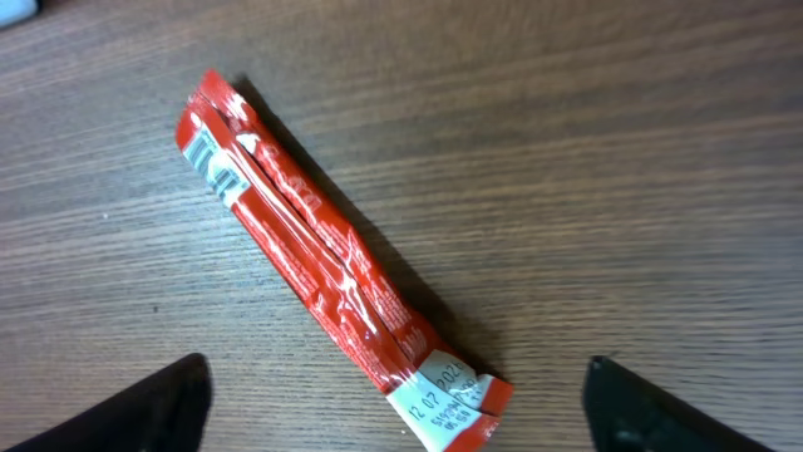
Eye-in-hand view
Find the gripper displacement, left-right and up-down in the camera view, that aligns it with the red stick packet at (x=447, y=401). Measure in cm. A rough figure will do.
2 to the right; 3 down
